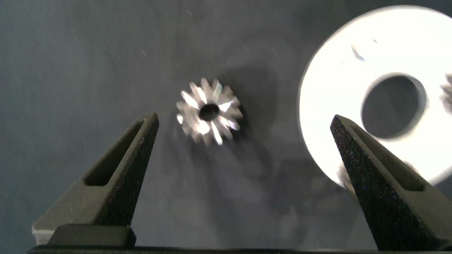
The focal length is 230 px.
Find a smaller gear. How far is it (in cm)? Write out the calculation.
Pixel: (209, 115)
Edges: (180, 111), (240, 111)
Span in pixels = 240 − 180 = 60 px
True span ≈ 4.1 cm
Depth = focal length × true span ÷ span in pixels = 230 × 4.1 ÷ 60 = 15.7 cm
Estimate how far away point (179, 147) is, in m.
0.186
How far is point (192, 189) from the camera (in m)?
0.193
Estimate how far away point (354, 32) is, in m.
0.164
